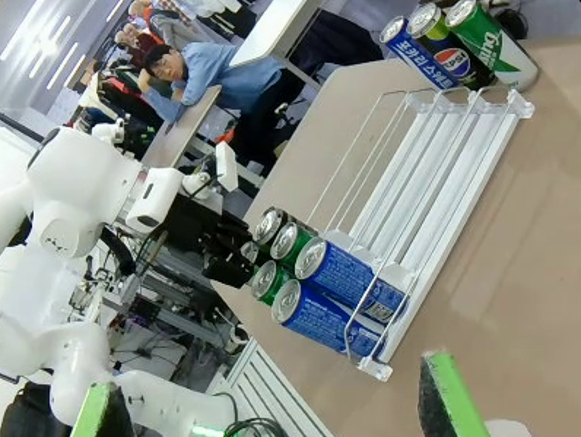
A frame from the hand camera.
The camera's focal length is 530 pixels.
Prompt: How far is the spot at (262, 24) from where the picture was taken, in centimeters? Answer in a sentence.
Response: Looking through the camera, the spot at (262, 24) is about 255.1 centimeters away.

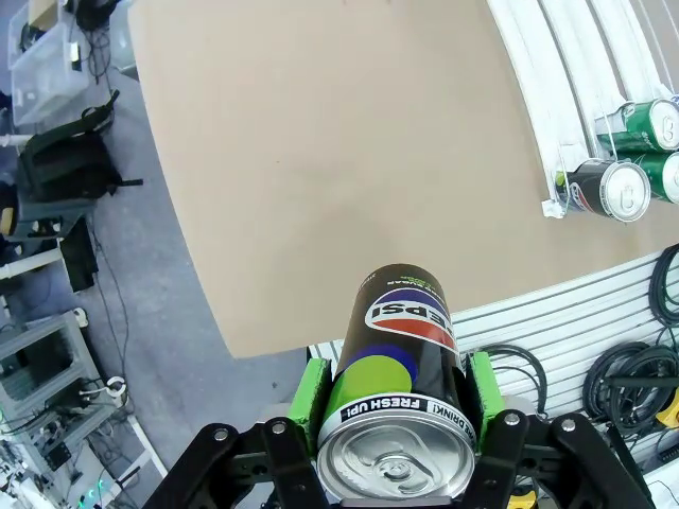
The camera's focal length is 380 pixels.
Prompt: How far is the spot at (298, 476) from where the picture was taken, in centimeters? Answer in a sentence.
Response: Looking through the camera, the spot at (298, 476) is about 8.1 centimeters away.

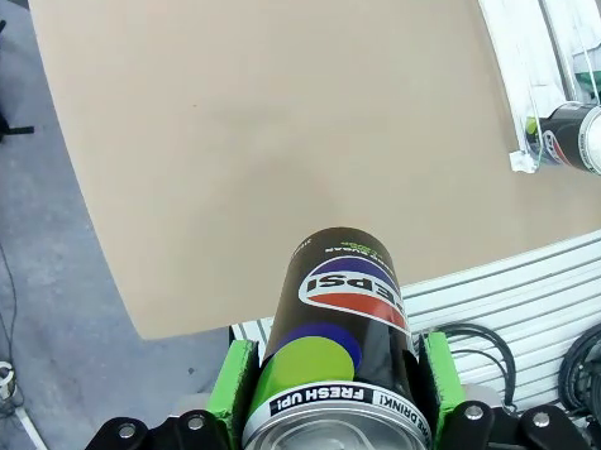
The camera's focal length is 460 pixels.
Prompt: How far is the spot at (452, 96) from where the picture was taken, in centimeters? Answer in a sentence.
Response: Looking through the camera, the spot at (452, 96) is about 43.4 centimeters away.

